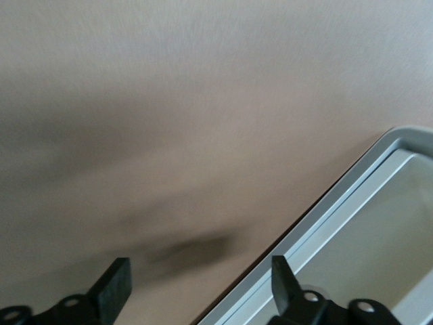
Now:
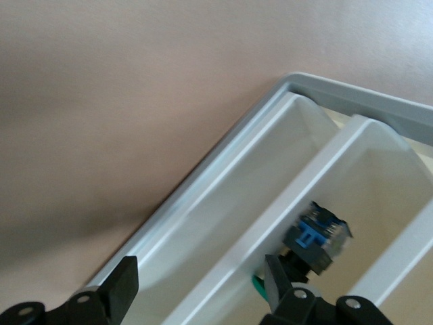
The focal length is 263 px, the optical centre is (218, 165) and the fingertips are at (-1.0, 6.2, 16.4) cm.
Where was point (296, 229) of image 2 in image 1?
out of view
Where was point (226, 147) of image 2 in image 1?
[325, 213]
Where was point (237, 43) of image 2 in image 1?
[339, 96]
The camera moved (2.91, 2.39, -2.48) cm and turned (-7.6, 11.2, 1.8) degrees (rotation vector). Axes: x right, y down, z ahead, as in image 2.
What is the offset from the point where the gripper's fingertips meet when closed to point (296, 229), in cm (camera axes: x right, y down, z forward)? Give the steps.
In image 1: out of view, so can't triangulate
Depth by eye ≈ 18.3 cm
Right of the camera = (x - centre x) × depth / focal length = (296 - 218) × 18.3 / 263 = 5.4 cm
Down from the camera = (y - centre y) × depth / focal length = (229 - 165) × 18.3 / 263 = 4.5 cm
From the fingertips = (right, down, depth) - fingertips = (5.4, 4.5, 18.3) - (-1.0, 6.2, 16.4) = (6.4, -1.7, 1.9) cm
Between the fingers? no
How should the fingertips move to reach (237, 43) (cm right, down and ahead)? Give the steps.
In image 1: (339, 96)
Lens distortion: small
Corrected for the turn = (339, 96) rotated by (7.6, -11.2, -1.8) degrees = (282, 60)
Shift in x = 282 - 237 = 45 px
Pixels from centre = 282 - 218 = 64 px
Depth = (focal length × move right - pixels from centre × move ahead) / shift = (263 × 2.91 - 64 × (-2.48)) / 45 = (765.33 - (-158.72)) / 45 = 924.05 / 45 = 20.5 cm
Right of the camera = (x - centre x) × depth / focal length = (237 - 218) × 20.5 / 263 = 1.5 cm
Down from the camera = (y - centre y) × depth / focal length = (43 - 165) × 20.5 / 263 = -9.5 cm
From the fingertips = (right, down, depth) - fingertips = (1.5, -9.5, 20.5) - (-1.0, 6.2, 16.4) = (2.5, -15.7, 4.1) cm
Between the fingers? no
